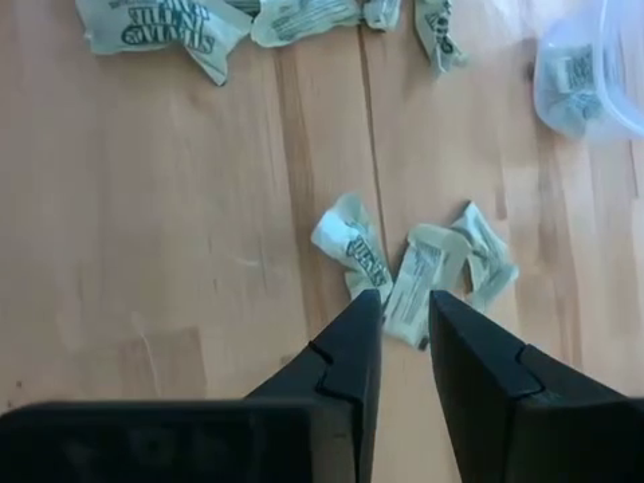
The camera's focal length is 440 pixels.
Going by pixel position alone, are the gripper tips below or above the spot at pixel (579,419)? The gripper tips appear above the spot at pixel (579,419) in the photo.
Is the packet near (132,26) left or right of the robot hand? Going by the photo, left.
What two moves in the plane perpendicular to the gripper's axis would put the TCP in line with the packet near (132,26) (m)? Move the gripper 0.093 m left and 0.073 m up.
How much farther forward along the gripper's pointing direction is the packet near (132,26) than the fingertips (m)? Close to 0.070 m.
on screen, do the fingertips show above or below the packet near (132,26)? The fingertips appear below the packet near (132,26) in the photo.
